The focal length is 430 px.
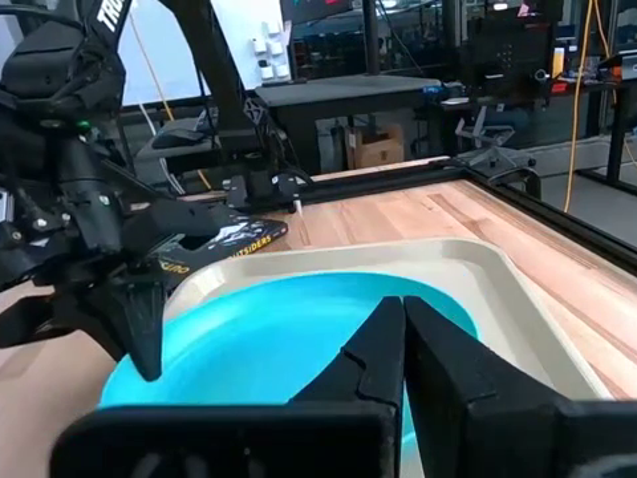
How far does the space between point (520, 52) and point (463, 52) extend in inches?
12.66

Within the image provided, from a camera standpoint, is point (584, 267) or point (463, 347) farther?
point (584, 267)

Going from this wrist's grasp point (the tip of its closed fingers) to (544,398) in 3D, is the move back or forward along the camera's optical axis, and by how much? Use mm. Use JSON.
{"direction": "back", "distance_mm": 52}

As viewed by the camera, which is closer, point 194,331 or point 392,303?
point 392,303

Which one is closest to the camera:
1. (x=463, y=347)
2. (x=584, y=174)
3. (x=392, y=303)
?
(x=463, y=347)

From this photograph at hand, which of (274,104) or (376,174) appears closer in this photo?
(376,174)

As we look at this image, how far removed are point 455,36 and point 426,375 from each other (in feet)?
12.702

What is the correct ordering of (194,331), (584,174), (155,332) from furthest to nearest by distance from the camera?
(584,174) > (194,331) > (155,332)

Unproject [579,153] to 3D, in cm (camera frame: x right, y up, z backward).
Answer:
(230.3, 75.7, -354.7)

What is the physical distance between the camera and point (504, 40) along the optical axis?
2191mm

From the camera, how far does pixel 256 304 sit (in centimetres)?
40.9

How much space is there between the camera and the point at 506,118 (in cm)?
355.3

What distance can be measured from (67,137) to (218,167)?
801 mm

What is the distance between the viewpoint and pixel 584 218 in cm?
251.7

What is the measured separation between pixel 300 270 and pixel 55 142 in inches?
10.94

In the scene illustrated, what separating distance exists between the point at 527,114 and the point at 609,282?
3.670 meters

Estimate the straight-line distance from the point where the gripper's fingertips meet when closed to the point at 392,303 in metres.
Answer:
0.013

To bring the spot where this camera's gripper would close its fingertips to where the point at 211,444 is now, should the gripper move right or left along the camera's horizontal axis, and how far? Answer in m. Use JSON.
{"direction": "left", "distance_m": 0.031}

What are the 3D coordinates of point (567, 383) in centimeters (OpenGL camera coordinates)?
(17.3, -10.1, -28.0)

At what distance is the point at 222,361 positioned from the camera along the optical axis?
37.4 centimetres

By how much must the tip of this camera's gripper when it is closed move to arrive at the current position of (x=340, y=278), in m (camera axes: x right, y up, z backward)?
(0.000, -0.020, -0.316)

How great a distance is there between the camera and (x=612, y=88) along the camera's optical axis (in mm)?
2430

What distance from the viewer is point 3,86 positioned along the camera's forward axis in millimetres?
289

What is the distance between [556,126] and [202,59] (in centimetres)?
387.1

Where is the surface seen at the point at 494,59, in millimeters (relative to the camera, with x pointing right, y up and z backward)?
(955, 976, -2231)

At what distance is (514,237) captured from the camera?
0.522m

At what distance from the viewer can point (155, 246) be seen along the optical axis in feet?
1.005
